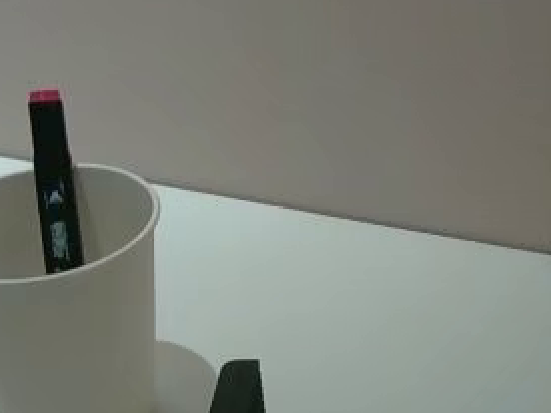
the pen holder depth (from camera): 0.312 m
